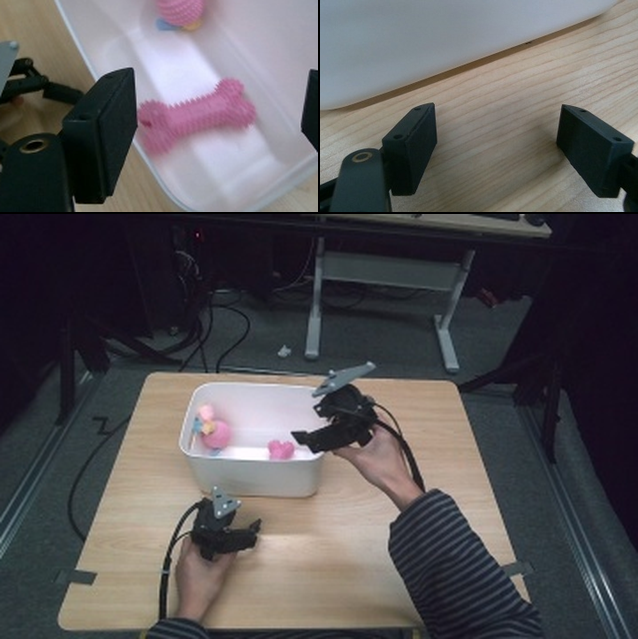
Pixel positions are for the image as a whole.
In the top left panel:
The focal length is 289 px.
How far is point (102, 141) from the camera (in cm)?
6.9
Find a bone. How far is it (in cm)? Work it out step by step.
Position in the image: (199, 115)
Edge pixels: (141, 131), (249, 100)
Apparent size = √((249 − 141)² + (131 − 100)²) = 112 px
Actual size ≈ 11.1 cm
Depth = focal length × actual size / apparent size = 289 × 11.1 / 112 = 28.6 cm
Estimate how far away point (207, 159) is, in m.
0.29
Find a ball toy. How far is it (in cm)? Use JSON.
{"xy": [179, 0], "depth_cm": 33.1}
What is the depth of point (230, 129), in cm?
31.2
